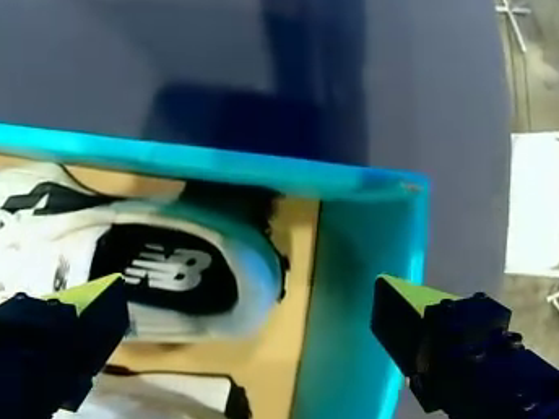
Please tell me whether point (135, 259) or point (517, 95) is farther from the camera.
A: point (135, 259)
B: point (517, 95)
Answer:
B: point (517, 95)
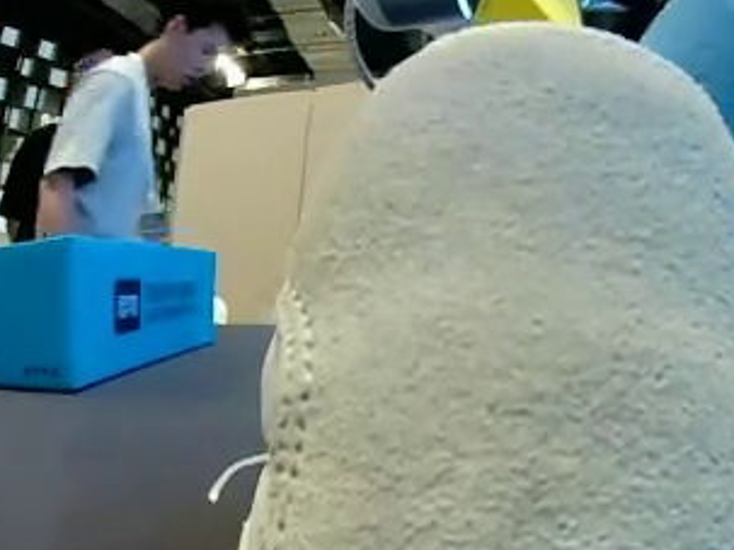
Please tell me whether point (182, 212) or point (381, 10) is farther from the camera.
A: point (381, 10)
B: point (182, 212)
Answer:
B: point (182, 212)
